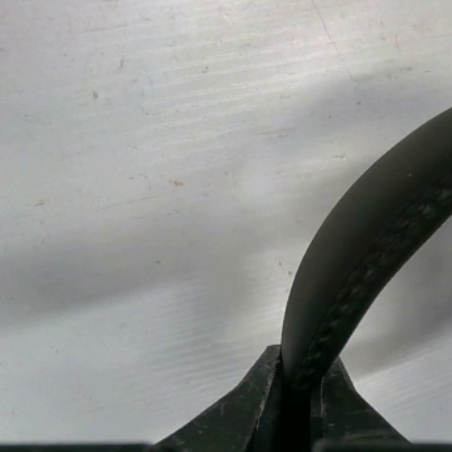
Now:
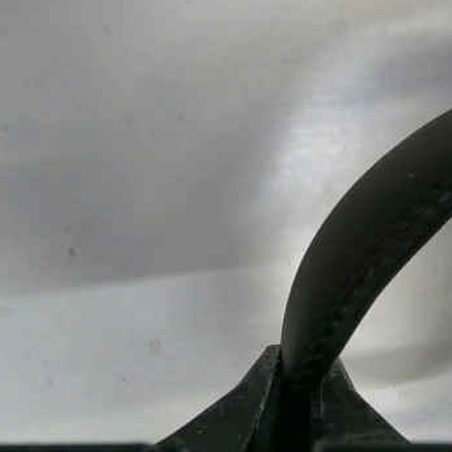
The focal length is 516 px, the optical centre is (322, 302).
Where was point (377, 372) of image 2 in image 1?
[254, 248]
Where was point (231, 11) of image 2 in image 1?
out of view
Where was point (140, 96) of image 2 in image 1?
out of view
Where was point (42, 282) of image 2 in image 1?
out of view
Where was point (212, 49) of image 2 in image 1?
out of view
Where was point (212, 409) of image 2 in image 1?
on the gripper
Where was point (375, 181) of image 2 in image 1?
on the gripper
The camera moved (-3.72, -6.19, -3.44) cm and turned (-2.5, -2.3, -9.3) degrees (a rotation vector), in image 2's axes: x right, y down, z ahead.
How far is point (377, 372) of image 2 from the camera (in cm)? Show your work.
Match in image 1: (254, 248)
Lens distortion: small
With the camera's turn undone = (254, 248) rotated by (2.5, 2.3, 9.3) degrees = (286, 217)
Disparity in y = 217 - 372 = -155 px
Pixels from centre = 217 - 302 = -85 px
Depth = (focal length × move down - pixels from centre × move ahead) / disparity = (516 × (-6.19) - (-85) × (-3.44)) / (-155) = (-3194.04 - 292.4) / (-155) = -3486.44 / (-155) = 22.5 cm
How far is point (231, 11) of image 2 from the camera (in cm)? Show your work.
Match in image 1: out of view, so can't triangulate
Estimated depth ≈ 13.4 cm
